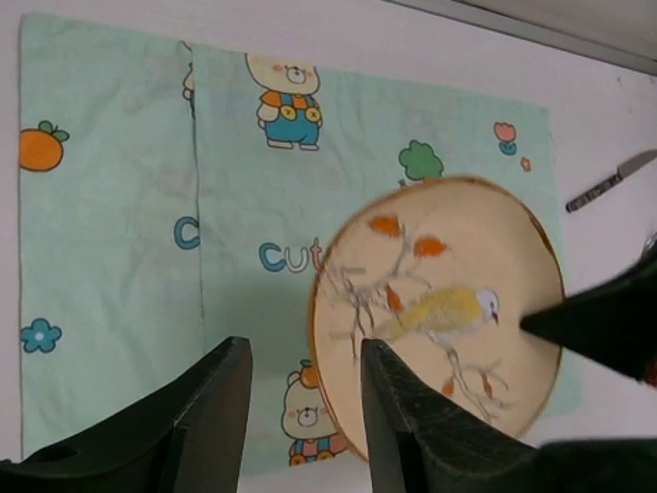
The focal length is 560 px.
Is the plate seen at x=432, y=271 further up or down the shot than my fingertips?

The plate seen at x=432, y=271 is further up in the shot.

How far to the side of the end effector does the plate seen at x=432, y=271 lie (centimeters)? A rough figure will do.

Maybe 8 centimeters right.

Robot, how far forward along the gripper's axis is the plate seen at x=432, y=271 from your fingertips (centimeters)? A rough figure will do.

16 centimeters forward.

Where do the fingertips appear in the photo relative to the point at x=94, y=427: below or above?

The fingertips appear above the point at x=94, y=427 in the photo.

